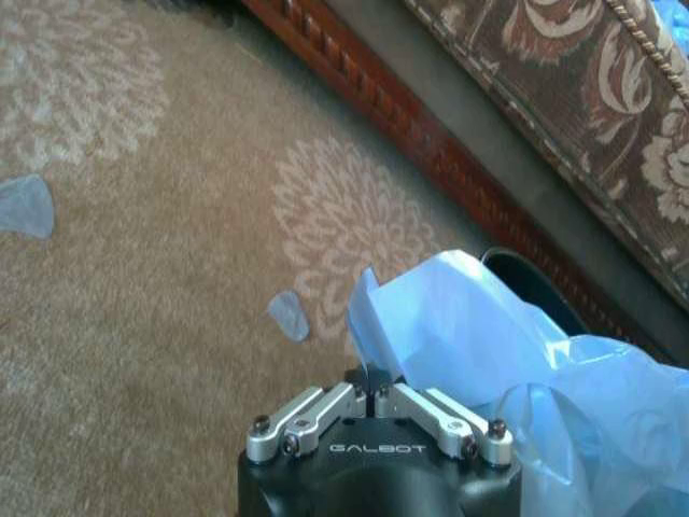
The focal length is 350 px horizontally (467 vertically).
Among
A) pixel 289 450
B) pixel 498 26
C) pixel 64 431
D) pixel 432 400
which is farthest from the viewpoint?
pixel 498 26

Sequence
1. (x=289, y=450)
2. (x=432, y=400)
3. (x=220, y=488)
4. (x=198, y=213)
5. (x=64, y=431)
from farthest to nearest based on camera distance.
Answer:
(x=198, y=213)
(x=220, y=488)
(x=64, y=431)
(x=432, y=400)
(x=289, y=450)

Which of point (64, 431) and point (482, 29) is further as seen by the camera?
point (482, 29)

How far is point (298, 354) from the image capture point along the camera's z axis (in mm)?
440

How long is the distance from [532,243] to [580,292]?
198 millimetres

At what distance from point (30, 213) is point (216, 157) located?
225 mm

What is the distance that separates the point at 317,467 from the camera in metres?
0.114

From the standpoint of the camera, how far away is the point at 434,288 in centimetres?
18.7

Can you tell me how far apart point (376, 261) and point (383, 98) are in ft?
0.761

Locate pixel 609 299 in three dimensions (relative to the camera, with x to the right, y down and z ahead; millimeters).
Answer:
(671, 75, 891)

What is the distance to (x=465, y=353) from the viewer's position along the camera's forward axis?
177mm

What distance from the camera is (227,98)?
1.924ft

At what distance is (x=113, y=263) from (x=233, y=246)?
0.135m

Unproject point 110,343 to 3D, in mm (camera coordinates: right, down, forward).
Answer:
(-221, 57, 324)

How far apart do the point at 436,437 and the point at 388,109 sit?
606mm

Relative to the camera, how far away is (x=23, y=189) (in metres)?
0.335

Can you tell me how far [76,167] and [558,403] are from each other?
1.540 ft

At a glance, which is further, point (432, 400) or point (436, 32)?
point (436, 32)

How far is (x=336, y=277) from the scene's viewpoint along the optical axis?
547mm

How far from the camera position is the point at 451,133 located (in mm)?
701

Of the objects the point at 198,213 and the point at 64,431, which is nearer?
the point at 64,431

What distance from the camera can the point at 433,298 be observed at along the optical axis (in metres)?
0.185

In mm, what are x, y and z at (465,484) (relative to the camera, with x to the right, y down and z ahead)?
(37, 53, 110)
